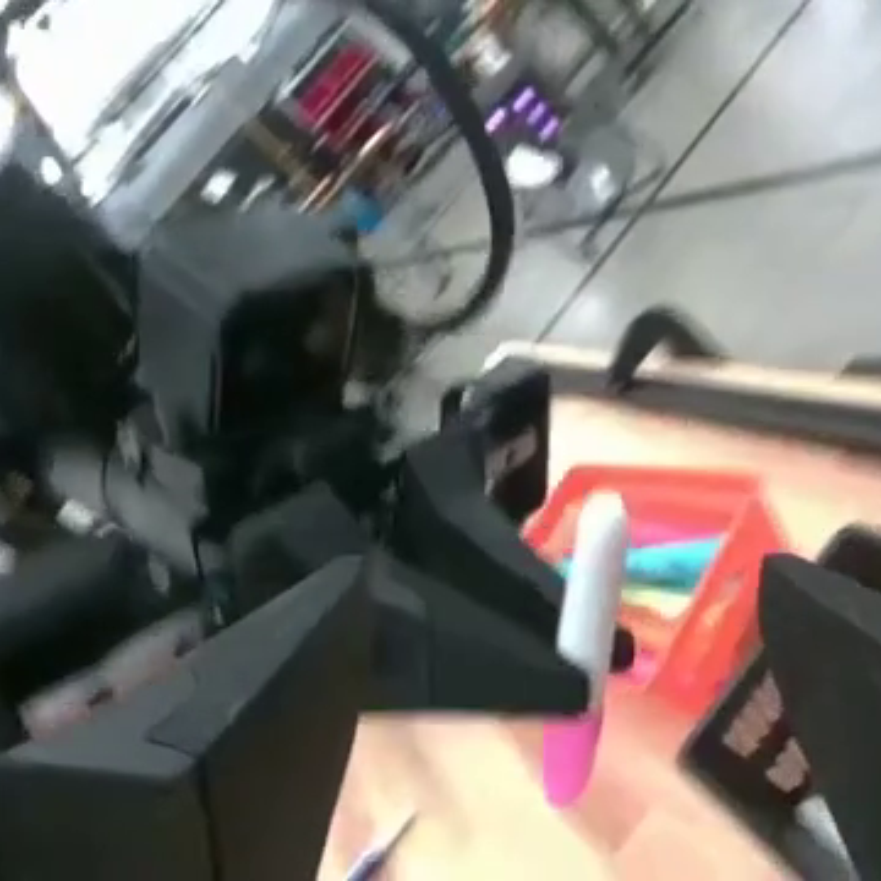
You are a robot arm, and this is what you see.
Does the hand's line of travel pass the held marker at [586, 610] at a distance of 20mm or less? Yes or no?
No.
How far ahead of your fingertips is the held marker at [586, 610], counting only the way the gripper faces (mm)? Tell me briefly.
40mm forward.
